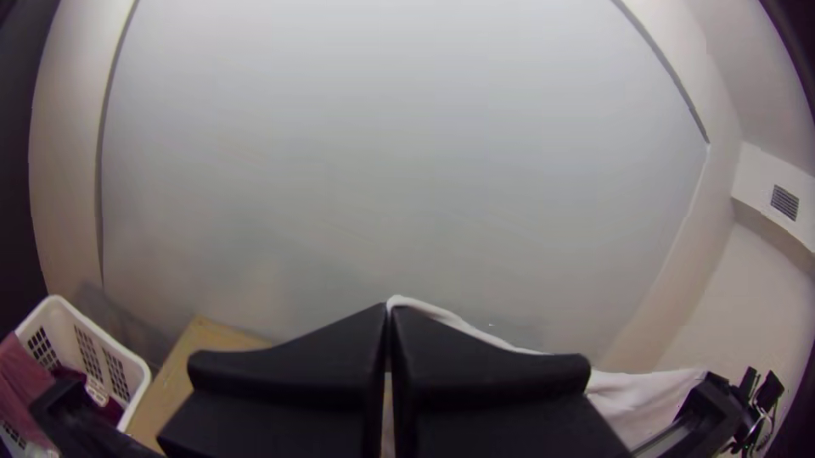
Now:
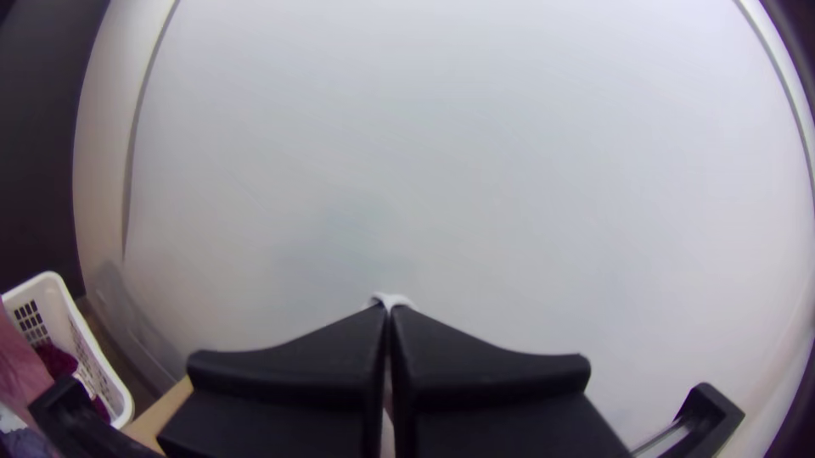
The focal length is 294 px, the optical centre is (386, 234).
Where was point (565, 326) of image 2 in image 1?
[426, 229]
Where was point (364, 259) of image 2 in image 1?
[289, 211]
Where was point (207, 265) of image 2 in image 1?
[184, 247]
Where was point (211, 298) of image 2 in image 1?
[190, 272]
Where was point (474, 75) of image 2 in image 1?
[333, 92]
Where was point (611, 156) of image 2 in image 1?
[425, 120]
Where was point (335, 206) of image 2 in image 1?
[266, 183]
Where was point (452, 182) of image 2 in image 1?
[330, 155]
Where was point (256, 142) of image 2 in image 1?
[210, 153]
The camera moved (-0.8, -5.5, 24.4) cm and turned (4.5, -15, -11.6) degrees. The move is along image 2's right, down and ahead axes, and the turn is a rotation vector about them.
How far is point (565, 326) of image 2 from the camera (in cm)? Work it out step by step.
Same point in image 1: (426, 229)
Lens distortion: too large to triangulate
Depth by eye ~ 33.1 cm
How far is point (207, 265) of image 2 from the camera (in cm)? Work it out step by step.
Same point in image 1: (184, 247)
Lens distortion: too large to triangulate
Depth by eye ~ 44.0 cm
